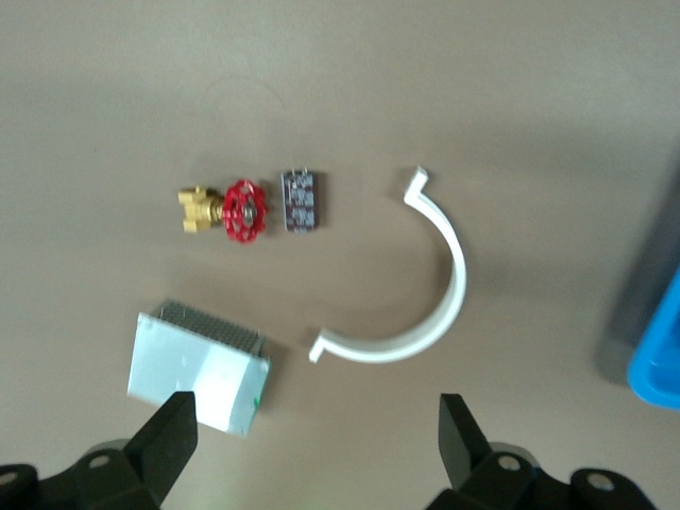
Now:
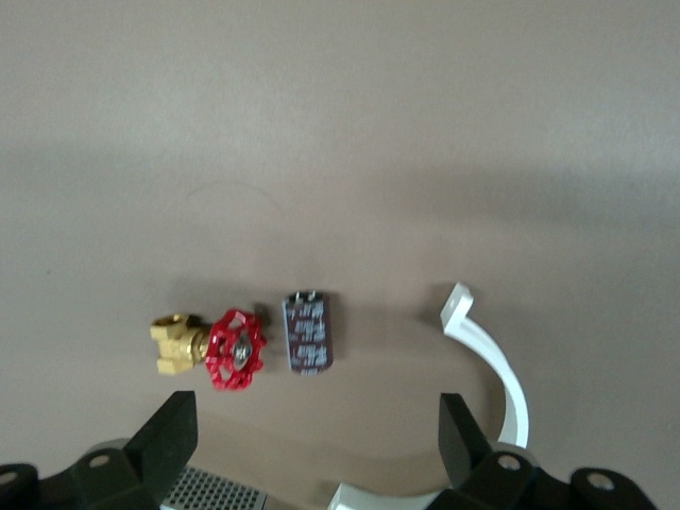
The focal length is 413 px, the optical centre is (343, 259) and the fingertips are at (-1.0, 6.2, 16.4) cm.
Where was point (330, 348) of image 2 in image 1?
[317, 213]
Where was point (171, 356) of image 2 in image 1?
[194, 217]
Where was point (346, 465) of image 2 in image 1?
[328, 313]
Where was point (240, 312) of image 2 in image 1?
[248, 182]
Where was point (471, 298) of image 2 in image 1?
[426, 176]
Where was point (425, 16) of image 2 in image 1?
out of view
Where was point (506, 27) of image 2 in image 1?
out of view
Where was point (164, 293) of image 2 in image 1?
[188, 168]
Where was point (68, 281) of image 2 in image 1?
[111, 157]
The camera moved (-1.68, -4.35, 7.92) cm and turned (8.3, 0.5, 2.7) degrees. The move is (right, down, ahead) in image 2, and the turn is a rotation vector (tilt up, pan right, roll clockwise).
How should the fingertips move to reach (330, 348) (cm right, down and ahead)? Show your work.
Match in image 1: (317, 213)
Lens distortion: small
Without the rotation = (317, 213) rotated by (-8.3, -0.5, -2.7) degrees = (313, 274)
Shift in y = 274 - 348 = -74 px
Pixels from centre = 274 - 259 = 15 px
Depth = (focal length * move down - pixels from centre * move ahead) / shift = (413 * (-4.35) - 15 * 7.92) / (-74) = (-1796.55 - 118.8) / (-74) = -1915.35 / (-74) = 25.9 cm
Right of the camera = (x - centre x) * depth / focal length = (330 - 343) * 25.9 / 413 = -0.8 cm
Down from the camera = (y - centre y) * depth / focal length = (348 - 259) * 25.9 / 413 = 5.6 cm
Offset = (right, down, depth) - fingertips = (-0.8, 5.6, 25.9) - (-1.0, 6.2, 16.4) = (0.2, -0.6, 9.5) cm
Would closing now pinch that exact spot? no
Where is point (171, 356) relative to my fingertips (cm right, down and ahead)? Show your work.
Match in image 1: (194, 217)
Lens distortion: small
Without the rotation = (194, 217) rotated by (-8.3, -0.5, -2.7) degrees = (190, 284)
Shift in y = 284 - 356 = -72 px
Pixels from centre = 284 - 259 = 25 px
Depth = (focal length * move down - pixels from centre * move ahead) / shift = (413 * (-4.35) - 25 * 7.92) / (-72) = (-1796.55 - 198) / (-72) = -1994.55 / (-72) = 27.7 cm
Right of the camera = (x - centre x) * depth / focal length = (171 - 343) * 27.7 / 413 = -11.5 cm
Down from the camera = (y - centre y) * depth / focal length = (356 - 259) * 27.7 / 413 = 6.5 cm
Offset = (right, down, depth) - fingertips = (-11.5, 6.5, 27.7) - (-1.0, 6.2, 16.4) = (-10.5, 0.3, 11.3) cm
Would closing now pinch that exact spot? no
